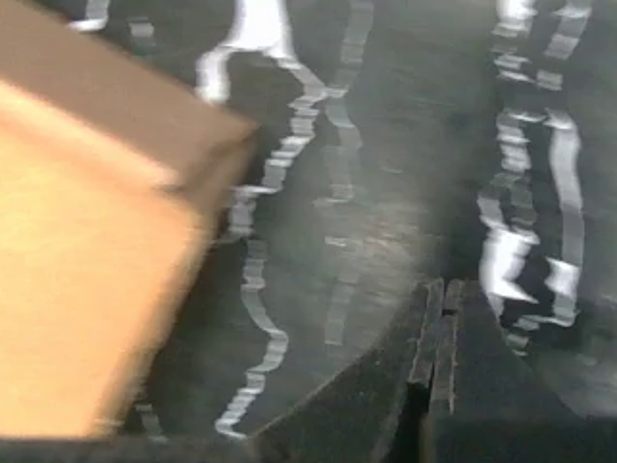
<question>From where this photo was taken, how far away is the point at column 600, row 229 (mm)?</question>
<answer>163 millimetres</answer>
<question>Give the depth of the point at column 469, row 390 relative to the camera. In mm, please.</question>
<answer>90 millimetres</answer>
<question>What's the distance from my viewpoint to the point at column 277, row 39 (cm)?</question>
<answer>17.2 centimetres</answer>
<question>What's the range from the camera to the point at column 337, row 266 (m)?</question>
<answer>0.181 metres</answer>
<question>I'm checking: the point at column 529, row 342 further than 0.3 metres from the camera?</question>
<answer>No</answer>
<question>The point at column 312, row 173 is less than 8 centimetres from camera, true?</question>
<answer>No</answer>
